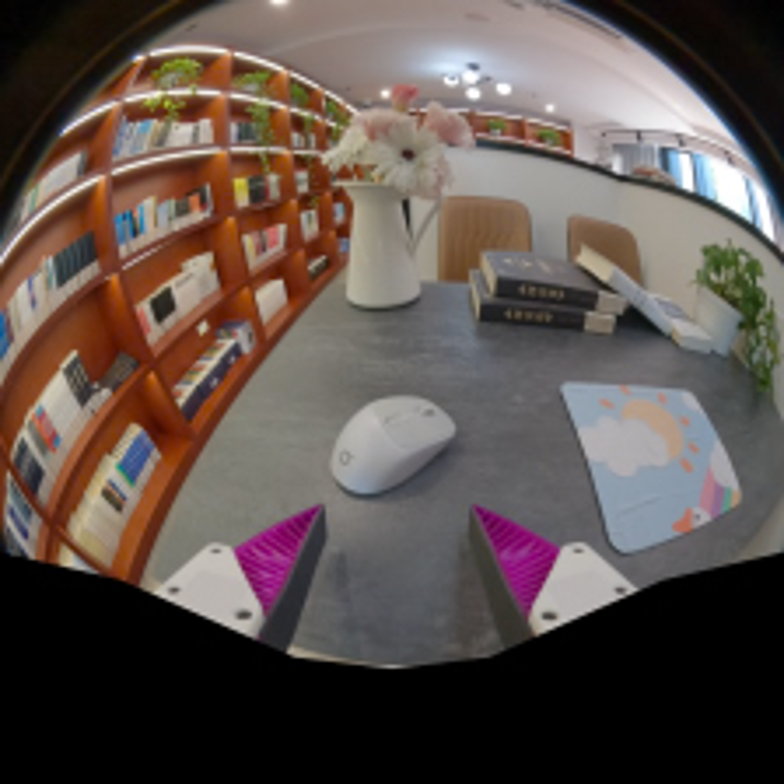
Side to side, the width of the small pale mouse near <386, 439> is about 8.9 centimetres.
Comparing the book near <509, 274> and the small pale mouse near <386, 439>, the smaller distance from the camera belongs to the small pale mouse.
